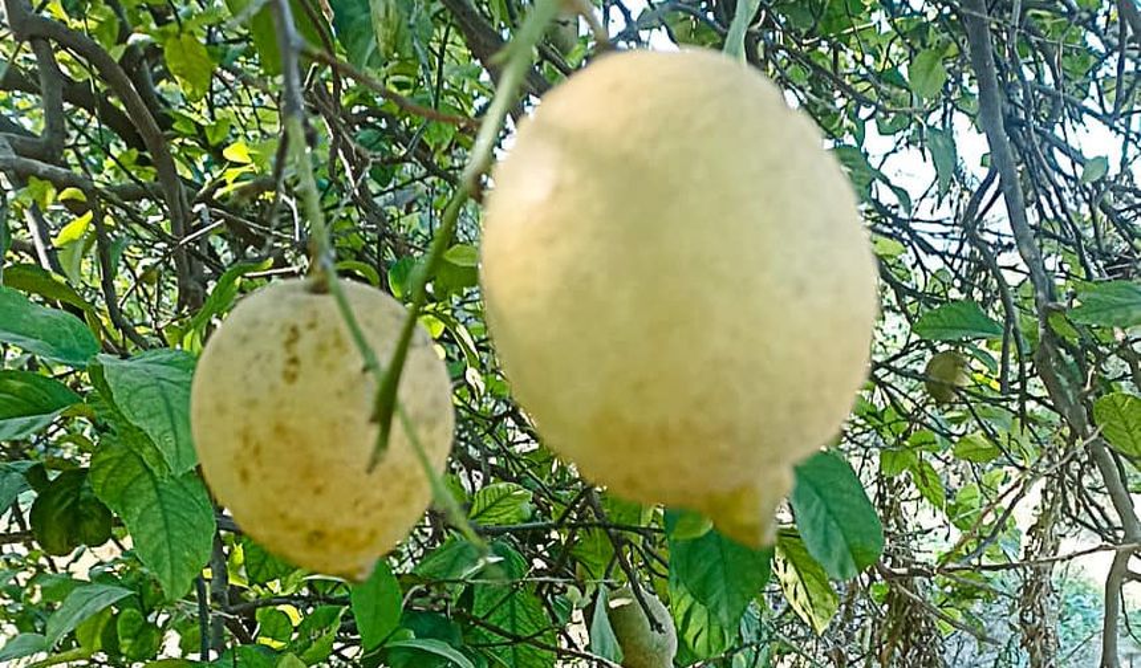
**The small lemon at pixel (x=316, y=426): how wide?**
Roughly 59 mm.

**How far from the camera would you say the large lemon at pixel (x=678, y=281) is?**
Roughly 318 mm.

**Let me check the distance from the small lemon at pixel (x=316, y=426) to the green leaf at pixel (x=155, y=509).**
Roughly 243 mm.

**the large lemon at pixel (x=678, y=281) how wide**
Roughly 74 mm.

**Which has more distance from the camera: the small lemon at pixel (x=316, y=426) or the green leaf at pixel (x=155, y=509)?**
The green leaf.

